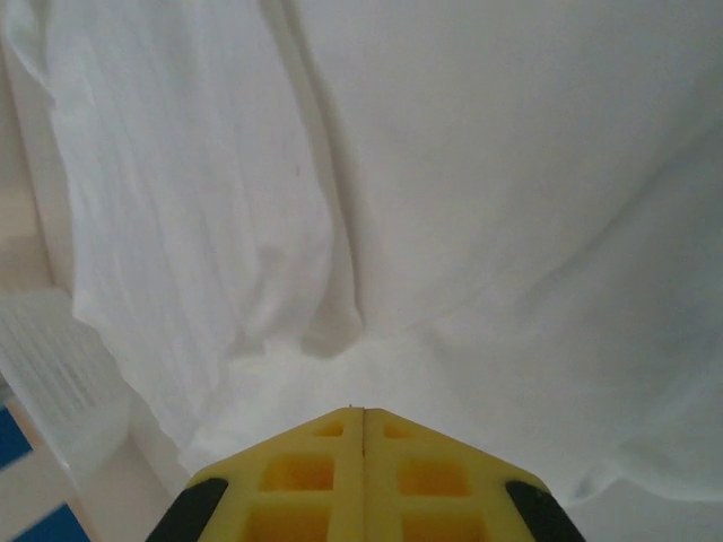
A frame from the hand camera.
> What's the straight distance from the point at (163, 45) over to the point at (303, 325), in cm? Roughly is fine. Answer in a sentence.
Measured in 3D, the distance from the point at (163, 45) to the point at (303, 325) is 14 centimeters.
> Is it the point at (57, 466) or the point at (417, 175) that's farther from the camera? Answer in a sentence.
Between the point at (417, 175) and the point at (57, 466), the one that lies farther from the camera is the point at (57, 466).
> Guess how far the point at (303, 325) is from the lens. Report lengths in cm. Roughly is fine. Answer in a sentence.
Measured from the camera, the point at (303, 325) is 21 centimeters away.
> Find out if the point at (64, 203) is farther than 20 centimeters from the camera
(Y/N)
Y
> Could you figure out which of the point at (88, 497) and the point at (163, 45) is farther away? Answer in a sentence.
Out of the point at (88, 497) and the point at (163, 45), the one further from the camera is the point at (88, 497).
> What's the camera's distance to the point at (628, 365), in cm? Roughly is fine. Answer in a sentence.
The distance between the lens and the point at (628, 365) is 11 centimeters.
> Between the point at (64, 203) and the point at (88, 497), what's the distance, in cm? Roughly is fine. Answer in a sentence.
The 3D distance between the point at (64, 203) and the point at (88, 497) comes to 62 centimeters.
